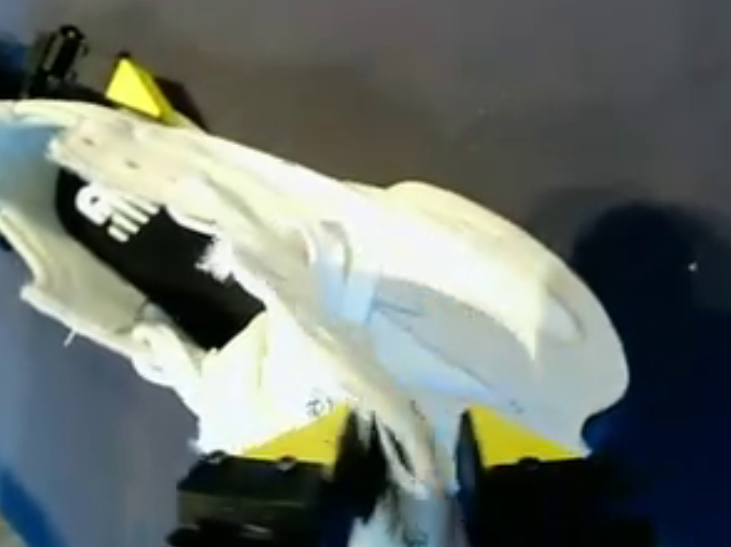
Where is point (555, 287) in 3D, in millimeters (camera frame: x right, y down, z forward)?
(51, 4, 134)

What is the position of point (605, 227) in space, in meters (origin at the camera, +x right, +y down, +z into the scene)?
(0.091, -0.016, 0.183)

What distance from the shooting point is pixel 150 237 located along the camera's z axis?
224 mm

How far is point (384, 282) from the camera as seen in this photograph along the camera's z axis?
0.136 metres

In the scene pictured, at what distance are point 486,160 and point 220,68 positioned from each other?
0.150m

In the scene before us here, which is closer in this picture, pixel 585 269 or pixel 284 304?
pixel 284 304

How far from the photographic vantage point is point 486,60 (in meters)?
0.200

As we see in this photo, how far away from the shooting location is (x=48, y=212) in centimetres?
23.7

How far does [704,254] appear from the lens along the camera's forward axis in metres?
0.168

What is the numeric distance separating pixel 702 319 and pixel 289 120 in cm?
19.9

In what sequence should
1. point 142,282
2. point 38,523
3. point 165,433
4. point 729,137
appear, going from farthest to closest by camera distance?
1. point 38,523
2. point 165,433
3. point 142,282
4. point 729,137

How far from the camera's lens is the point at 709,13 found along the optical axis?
0.529 ft

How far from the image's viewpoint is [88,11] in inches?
12.00

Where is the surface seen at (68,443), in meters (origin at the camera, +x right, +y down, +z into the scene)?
(-0.210, 0.124, 0.314)

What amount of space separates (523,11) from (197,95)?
17.1cm

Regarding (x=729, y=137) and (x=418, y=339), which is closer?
(x=418, y=339)

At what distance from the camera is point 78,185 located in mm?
240

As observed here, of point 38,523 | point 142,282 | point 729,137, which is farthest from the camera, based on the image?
point 38,523

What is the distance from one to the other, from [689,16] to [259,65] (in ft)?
0.664

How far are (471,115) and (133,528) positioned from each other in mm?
318

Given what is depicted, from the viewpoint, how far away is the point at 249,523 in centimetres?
7.7

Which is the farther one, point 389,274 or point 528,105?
point 528,105

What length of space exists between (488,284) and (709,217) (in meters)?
0.106
